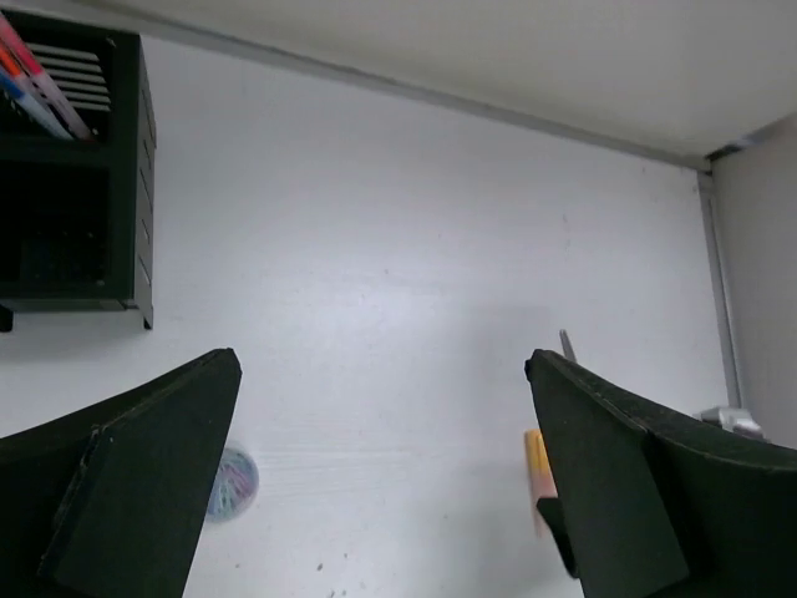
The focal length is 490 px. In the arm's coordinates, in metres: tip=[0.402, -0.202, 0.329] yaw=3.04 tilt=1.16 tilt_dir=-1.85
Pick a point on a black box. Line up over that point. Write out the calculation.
Black box: at (76, 198)
Spot straight below the gripper: (261, 401)
Error right in the picture: about -0.143 m
Error up in the picture: about 0.134 m
Picture right, in the arm's axes = (cos(yaw), sin(yaw)) = (cos(3.04), sin(3.04)) = (-0.995, 0.101)
Picture up, in the arm's axes = (-sin(yaw), cos(yaw)) = (-0.101, -0.995)
Move = error right * picture right + error up * picture up = -0.143 * (-0.995, 0.101) + 0.134 * (-0.101, -0.995) = (0.129, -0.148) m
New position = tip + move = (0.402, -0.202) + (0.129, -0.148) = (0.531, -0.350) m
Length of the move = sqrt(0.129^2 + (-0.148)^2) = 0.196 m
Lined up before the move (within 0.02 m)? 0.196 >= 0.02, so no
